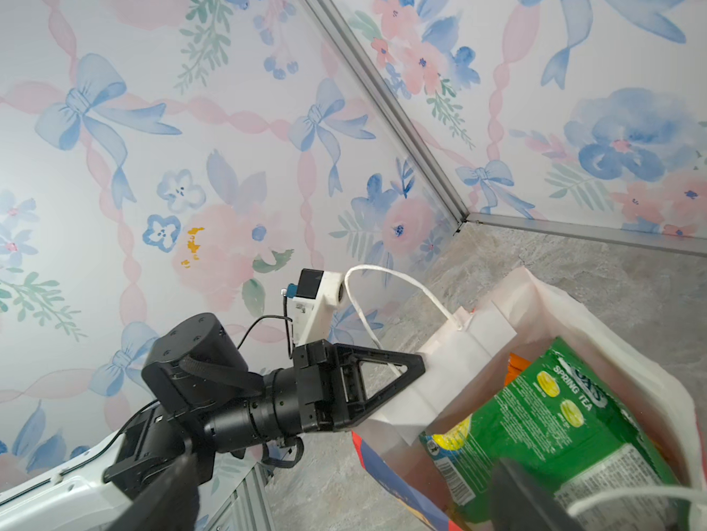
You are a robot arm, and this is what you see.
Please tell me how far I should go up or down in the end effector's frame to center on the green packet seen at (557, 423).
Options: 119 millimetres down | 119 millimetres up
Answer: 119 millimetres down
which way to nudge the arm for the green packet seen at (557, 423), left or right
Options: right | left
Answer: right
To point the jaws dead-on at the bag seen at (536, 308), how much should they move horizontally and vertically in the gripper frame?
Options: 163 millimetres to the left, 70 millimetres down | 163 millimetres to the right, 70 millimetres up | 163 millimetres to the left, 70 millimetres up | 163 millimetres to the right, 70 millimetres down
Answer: 163 millimetres to the right, 70 millimetres down
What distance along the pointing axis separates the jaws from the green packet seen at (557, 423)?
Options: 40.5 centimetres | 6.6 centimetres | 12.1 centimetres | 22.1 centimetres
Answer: 12.1 centimetres
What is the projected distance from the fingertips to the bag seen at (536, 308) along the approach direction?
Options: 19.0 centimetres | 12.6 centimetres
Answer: 19.0 centimetres
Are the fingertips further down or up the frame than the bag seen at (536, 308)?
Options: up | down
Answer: down
